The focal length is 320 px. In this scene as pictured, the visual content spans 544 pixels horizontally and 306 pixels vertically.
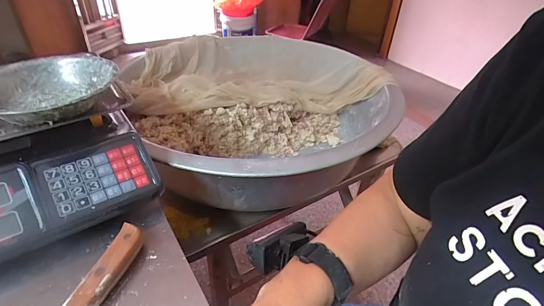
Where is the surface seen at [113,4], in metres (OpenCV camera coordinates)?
(-1.164, -1.095, 2.332)

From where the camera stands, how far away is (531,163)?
18.3 centimetres

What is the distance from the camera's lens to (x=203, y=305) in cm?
32.7

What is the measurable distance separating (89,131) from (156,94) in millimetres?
267

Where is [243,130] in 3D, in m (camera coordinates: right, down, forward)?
(-0.068, -0.053, 0.764)

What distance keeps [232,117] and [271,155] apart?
149 millimetres

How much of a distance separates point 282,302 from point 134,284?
174 mm

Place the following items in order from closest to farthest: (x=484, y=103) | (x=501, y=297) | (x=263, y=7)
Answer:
(x=501, y=297), (x=484, y=103), (x=263, y=7)

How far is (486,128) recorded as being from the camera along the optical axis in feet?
0.759

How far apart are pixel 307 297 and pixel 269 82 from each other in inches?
24.49

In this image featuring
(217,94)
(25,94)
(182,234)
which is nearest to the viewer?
(25,94)

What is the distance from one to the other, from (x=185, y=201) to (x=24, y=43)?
2.131m

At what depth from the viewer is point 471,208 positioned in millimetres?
204

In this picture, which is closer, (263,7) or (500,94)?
(500,94)

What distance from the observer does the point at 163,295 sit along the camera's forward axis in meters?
0.331

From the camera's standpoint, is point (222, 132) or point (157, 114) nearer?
point (157, 114)

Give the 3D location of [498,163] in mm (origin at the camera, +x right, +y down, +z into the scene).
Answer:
(142, 7, 198)

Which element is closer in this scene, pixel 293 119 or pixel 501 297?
pixel 501 297

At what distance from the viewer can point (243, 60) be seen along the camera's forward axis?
0.921 meters

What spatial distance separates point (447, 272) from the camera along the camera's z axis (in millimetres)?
198

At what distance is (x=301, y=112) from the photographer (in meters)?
0.850

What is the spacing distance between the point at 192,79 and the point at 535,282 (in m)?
0.703

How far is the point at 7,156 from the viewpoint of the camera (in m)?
0.370
